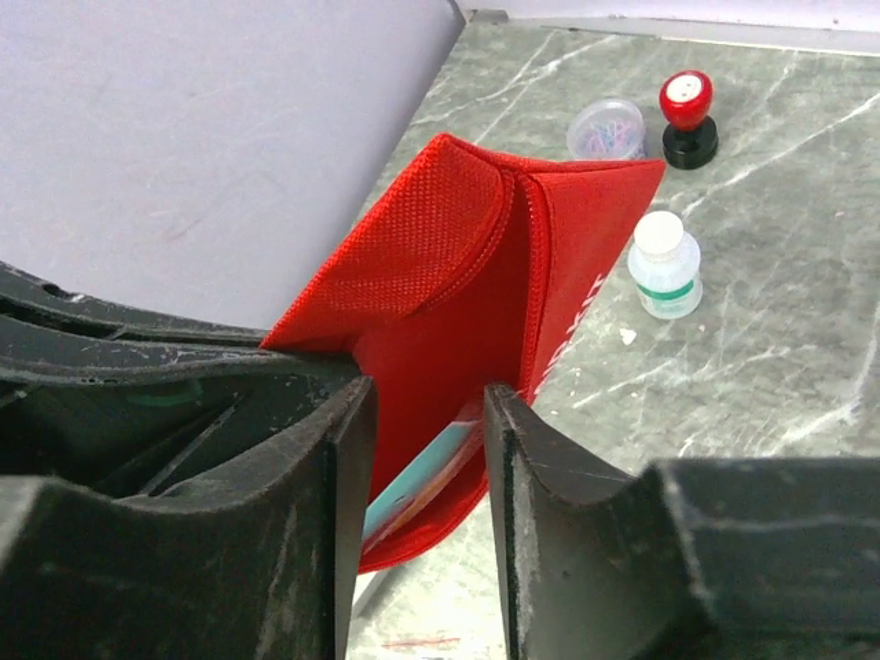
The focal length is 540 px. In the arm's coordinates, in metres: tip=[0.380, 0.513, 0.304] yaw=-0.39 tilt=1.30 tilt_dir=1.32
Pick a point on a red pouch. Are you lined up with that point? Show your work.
Red pouch: pixel (459, 289)
Going straight down, the gripper lands at: (469, 402)
Offset right in the image ≈ 0.011 m
Offset up in the image ≈ 0.024 m
Image right, in the arm's axes = (cos(yaw), sin(yaw)) = (cos(-0.39), sin(-0.39)) = (0.925, -0.380)
Image up, in the arm's axes = (-sin(yaw), cos(yaw)) = (0.380, 0.925)
Move = offset right × image right + offset up × image up = 0.011 × (0.925, -0.380) + 0.024 × (0.380, 0.925) = (0.019, 0.018) m
New position = tip + move = (0.380, 0.513) + (0.019, 0.018) = (0.399, 0.531) m
Distance to move = √(0.019² + 0.018²) = 0.026 m
Lined up (within 0.02 m)? 0.026 ≥ 0.02, so no
